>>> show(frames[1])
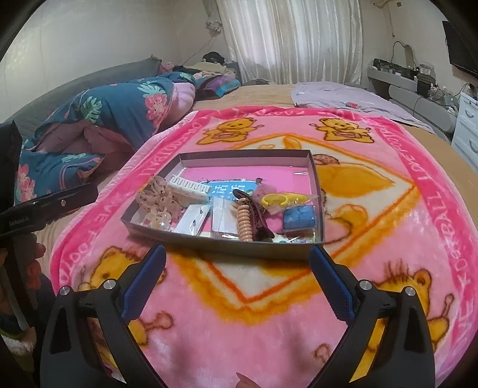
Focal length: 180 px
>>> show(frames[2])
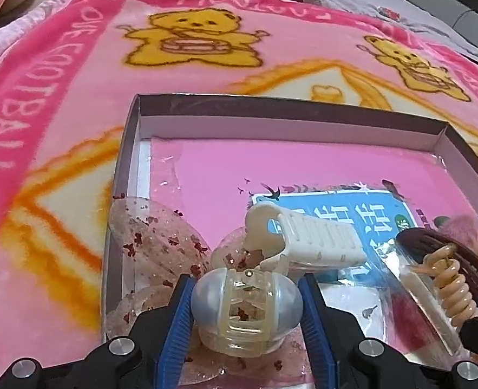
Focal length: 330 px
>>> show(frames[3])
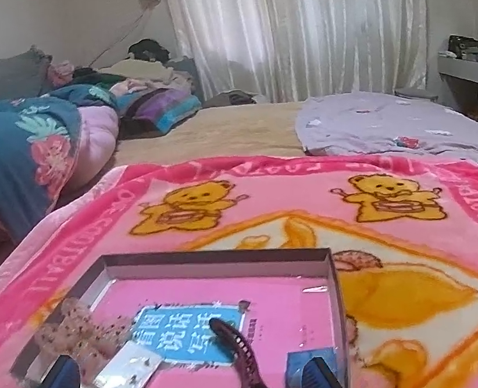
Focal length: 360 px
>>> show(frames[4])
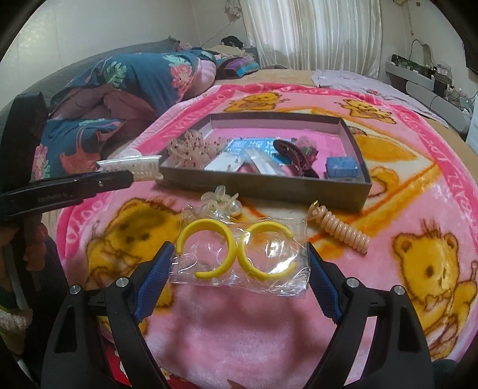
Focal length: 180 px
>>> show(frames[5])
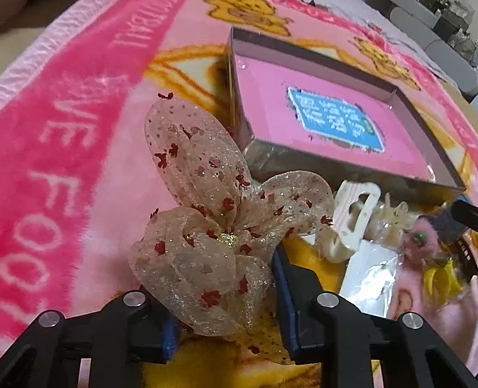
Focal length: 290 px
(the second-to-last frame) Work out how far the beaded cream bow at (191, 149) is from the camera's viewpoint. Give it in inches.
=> 11.5
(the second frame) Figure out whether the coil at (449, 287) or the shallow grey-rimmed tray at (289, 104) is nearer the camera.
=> coil
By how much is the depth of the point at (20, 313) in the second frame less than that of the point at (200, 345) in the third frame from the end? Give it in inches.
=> 7.2
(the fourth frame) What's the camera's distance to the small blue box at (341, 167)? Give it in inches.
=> 8.1
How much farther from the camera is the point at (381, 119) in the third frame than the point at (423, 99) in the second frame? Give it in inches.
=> 31.3
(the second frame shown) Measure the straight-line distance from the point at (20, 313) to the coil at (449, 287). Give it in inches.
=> 9.0
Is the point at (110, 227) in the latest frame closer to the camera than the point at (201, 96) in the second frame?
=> Yes.
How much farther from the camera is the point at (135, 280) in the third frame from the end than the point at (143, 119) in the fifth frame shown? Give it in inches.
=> 8.7
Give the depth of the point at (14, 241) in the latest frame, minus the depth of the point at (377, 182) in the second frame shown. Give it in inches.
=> -4.6
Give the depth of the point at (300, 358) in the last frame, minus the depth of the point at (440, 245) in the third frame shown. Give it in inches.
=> -15.1
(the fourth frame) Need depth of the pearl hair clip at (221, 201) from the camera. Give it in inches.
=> 7.6
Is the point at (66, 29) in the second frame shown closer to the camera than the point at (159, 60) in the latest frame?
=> No.
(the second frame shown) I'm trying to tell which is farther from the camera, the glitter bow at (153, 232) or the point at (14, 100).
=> point at (14, 100)
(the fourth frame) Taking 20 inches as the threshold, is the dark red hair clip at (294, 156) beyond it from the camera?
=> No.
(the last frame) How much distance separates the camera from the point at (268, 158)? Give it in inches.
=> 8.2
